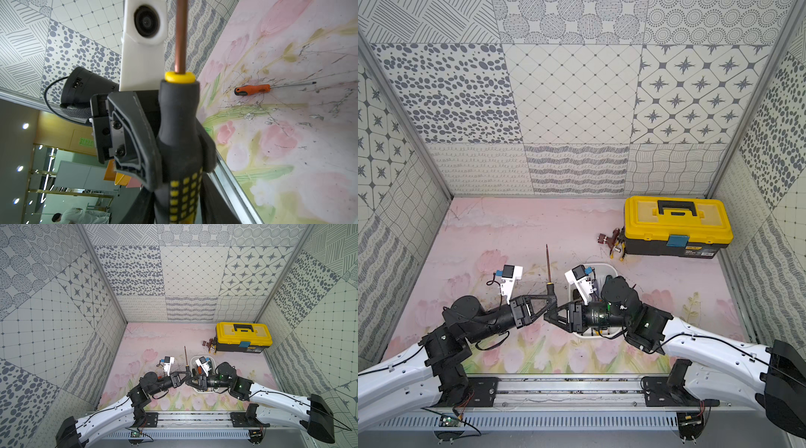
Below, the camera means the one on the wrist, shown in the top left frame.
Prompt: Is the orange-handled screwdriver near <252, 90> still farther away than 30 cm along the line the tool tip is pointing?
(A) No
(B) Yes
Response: (A)

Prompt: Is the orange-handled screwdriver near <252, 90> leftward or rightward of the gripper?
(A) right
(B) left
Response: (A)

